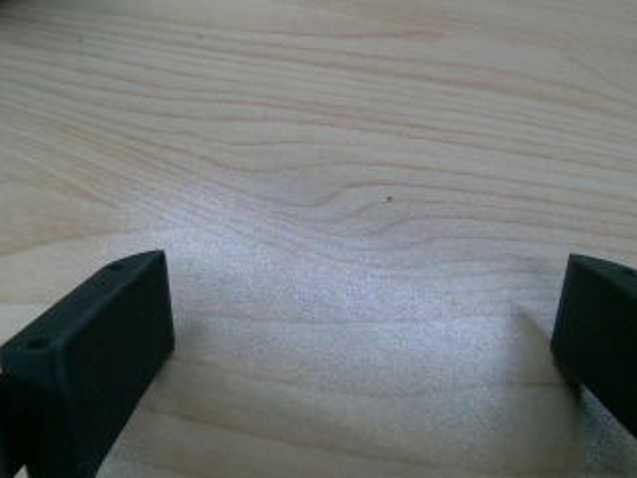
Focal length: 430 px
Is distance camera to the spot at (106, 204) smaller than 0.3 m? (Y/N)
Y.
Which is further into the scene, the spot at (319, 46) or the spot at (608, 174)? Tell me briefly.
It's the spot at (319, 46).
At what distance from the camera does the spot at (492, 54) appear? Tell me briefly.
About 0.175 m.
Straight-line distance, the spot at (492, 54) to the spot at (508, 24)? Tell me briefly.
Approximately 0.021 m.
Taking depth into account, what's the distance between the spot at (106, 204) and the spot at (434, 349)? Tell me briefly.
approx 0.111 m
